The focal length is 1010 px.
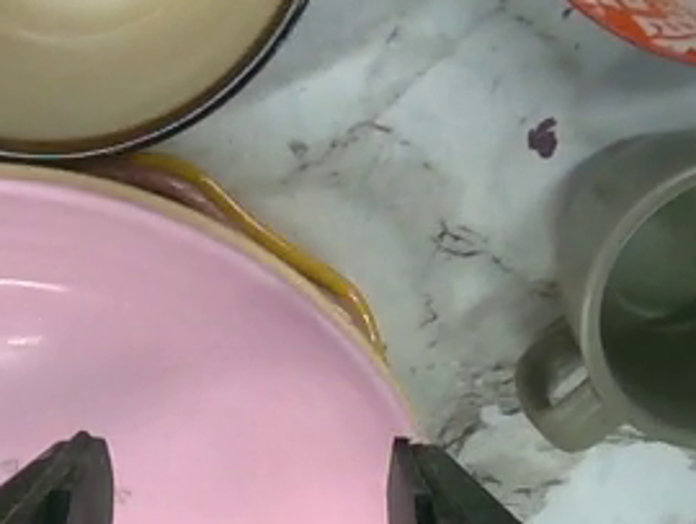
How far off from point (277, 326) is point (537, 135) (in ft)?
0.30

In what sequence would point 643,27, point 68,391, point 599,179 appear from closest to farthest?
point 643,27, point 68,391, point 599,179

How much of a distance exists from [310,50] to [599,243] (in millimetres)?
85

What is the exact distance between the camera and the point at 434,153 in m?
0.26

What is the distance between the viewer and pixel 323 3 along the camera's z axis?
246 millimetres

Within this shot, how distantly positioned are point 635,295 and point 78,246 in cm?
14.1

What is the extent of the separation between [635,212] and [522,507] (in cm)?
11.3

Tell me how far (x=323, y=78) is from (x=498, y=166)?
1.94 inches

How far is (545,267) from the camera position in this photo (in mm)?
267

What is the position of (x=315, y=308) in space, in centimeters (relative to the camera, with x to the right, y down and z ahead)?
(-0.6, 0.9, 19.5)

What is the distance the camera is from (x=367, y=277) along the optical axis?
0.877 ft

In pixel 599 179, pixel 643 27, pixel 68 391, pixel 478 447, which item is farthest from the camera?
pixel 478 447

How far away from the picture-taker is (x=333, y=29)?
0.814 feet

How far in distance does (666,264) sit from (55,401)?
15.3cm

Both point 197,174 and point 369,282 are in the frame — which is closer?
point 197,174

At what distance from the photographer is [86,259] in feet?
0.66

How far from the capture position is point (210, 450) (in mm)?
229

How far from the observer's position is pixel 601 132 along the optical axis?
0.26m

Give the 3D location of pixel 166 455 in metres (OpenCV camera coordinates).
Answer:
(-0.042, 0.045, 0.229)

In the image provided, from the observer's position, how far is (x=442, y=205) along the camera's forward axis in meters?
0.26

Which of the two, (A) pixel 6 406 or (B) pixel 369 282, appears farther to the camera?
(B) pixel 369 282

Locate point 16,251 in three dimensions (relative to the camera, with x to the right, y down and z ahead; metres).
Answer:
(-0.067, -0.002, 0.202)

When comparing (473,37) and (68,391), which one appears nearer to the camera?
(68,391)
